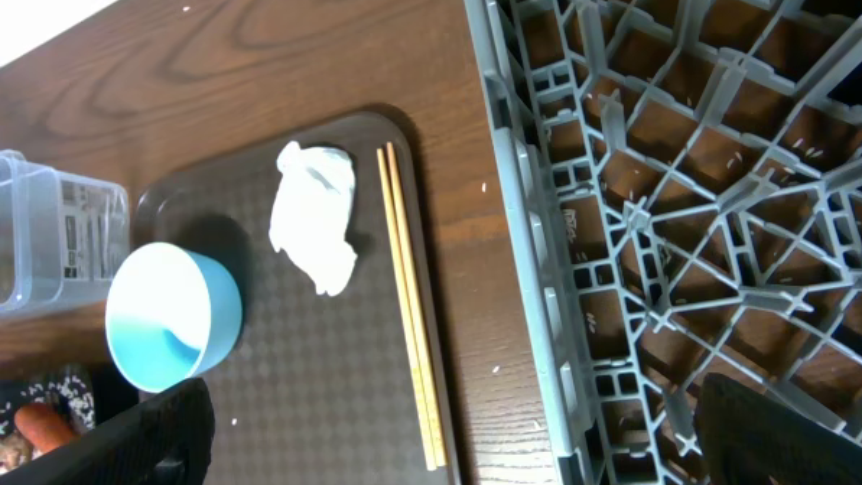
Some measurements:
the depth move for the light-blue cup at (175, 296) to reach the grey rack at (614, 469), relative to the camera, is closer
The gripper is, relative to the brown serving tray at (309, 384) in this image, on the right.
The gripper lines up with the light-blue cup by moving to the left.
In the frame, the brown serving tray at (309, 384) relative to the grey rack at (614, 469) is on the left.
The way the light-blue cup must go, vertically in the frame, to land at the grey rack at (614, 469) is down.
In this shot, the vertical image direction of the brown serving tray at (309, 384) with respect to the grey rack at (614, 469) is up.
